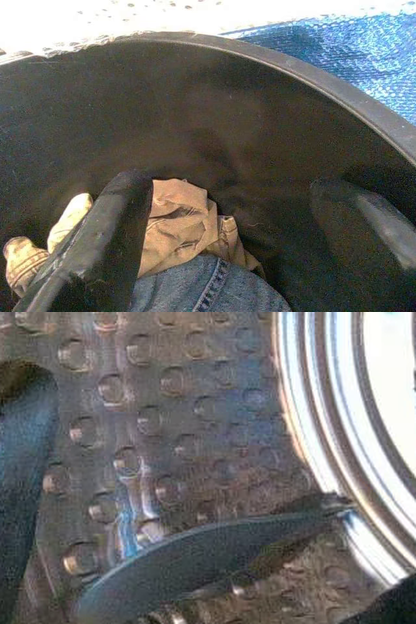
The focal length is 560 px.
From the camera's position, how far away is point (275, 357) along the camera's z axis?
1.662 feet

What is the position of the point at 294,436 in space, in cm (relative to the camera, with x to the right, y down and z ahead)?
(7.9, -3.0, 51.6)

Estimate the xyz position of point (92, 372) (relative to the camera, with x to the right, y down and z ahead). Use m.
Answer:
(-0.081, -0.067, 0.386)

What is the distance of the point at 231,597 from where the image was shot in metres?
0.449

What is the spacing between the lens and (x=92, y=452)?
0.390m

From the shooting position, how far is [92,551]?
0.375m

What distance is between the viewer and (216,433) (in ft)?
1.558

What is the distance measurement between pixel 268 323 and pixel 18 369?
438 mm

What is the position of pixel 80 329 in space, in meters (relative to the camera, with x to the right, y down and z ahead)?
(-0.088, -0.095, 0.375)

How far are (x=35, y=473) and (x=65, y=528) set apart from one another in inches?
11.59

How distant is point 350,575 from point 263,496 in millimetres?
104

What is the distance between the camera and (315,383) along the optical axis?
514 mm

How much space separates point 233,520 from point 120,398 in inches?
5.18

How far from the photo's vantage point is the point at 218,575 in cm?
43.6

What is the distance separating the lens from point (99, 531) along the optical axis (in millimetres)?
382

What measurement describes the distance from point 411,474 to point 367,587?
0.106 metres

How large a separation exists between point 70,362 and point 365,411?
11.04 inches

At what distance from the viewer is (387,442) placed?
0.519 metres
